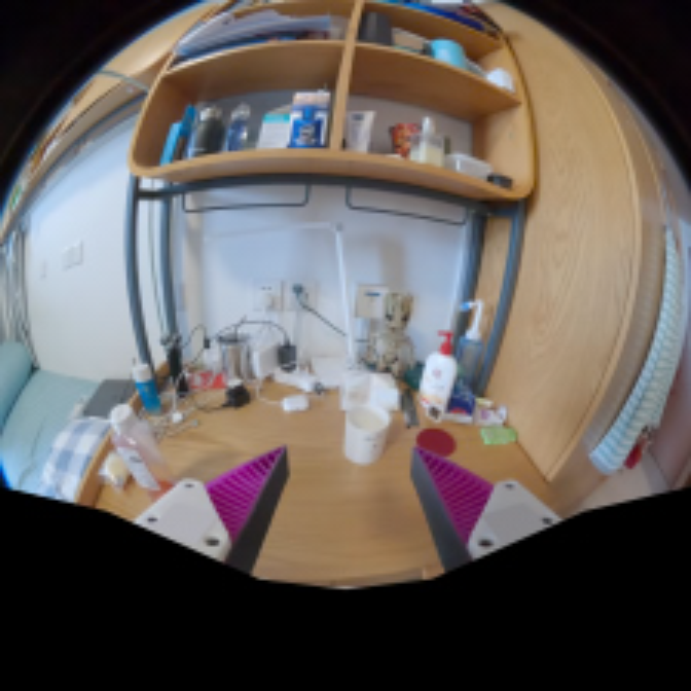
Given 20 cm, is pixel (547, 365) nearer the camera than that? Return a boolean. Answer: false
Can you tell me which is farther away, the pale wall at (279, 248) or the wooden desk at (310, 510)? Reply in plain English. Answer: Between the wooden desk at (310, 510) and the pale wall at (279, 248), the one that lies farther from the camera is the pale wall.
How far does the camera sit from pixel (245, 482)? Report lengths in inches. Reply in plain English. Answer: The distance between the lens and pixel (245, 482) is 4.1 in.
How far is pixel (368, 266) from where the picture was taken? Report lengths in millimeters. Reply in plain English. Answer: Seen from the camera, pixel (368, 266) lies at a depth of 688 mm.
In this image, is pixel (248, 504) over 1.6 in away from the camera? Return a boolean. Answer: true
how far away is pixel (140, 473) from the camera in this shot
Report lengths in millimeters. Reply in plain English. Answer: From where the picture was taken, pixel (140, 473) is about 256 mm away.
